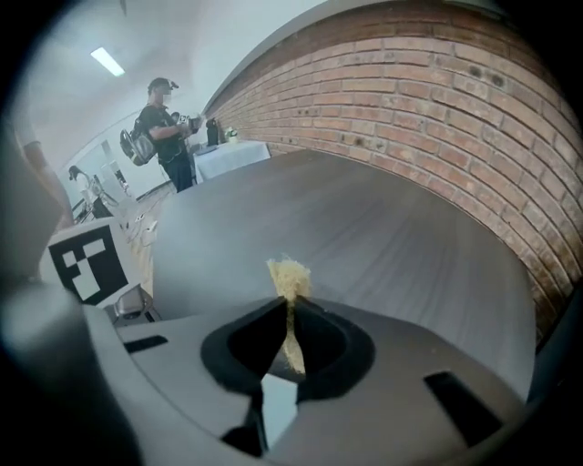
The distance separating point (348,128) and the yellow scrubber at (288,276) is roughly 0.688 m.
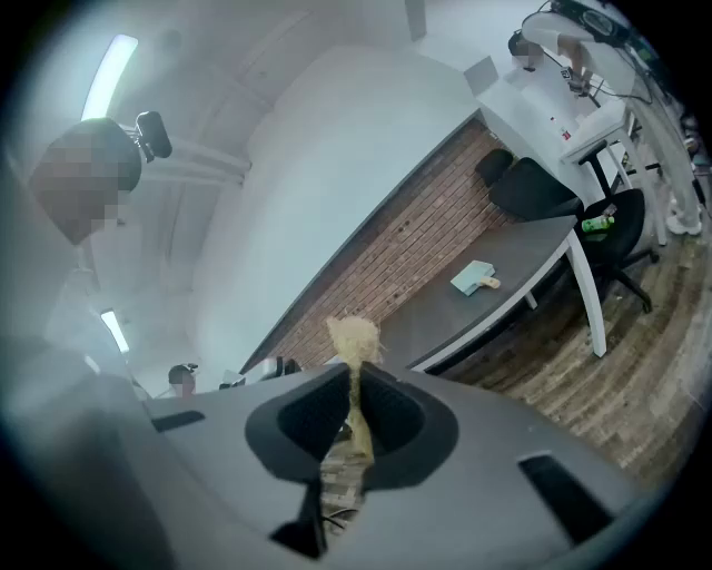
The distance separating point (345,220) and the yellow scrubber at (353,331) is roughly 1.196 m.
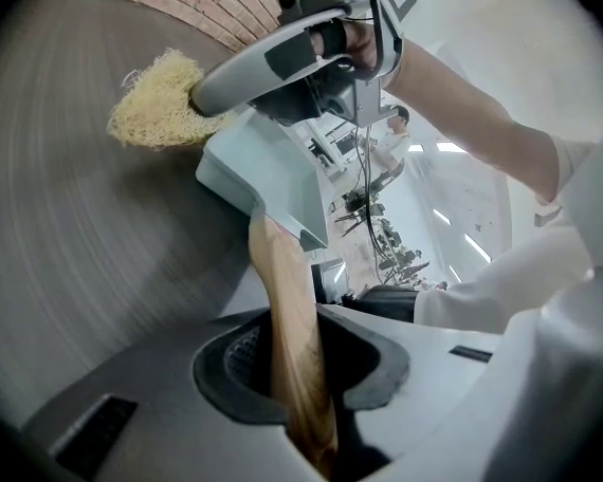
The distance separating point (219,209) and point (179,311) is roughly 0.079 m.
